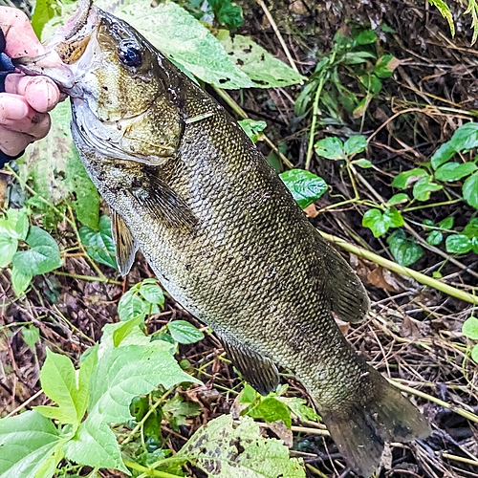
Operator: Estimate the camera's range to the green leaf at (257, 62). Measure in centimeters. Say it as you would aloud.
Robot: sixty-three centimetres
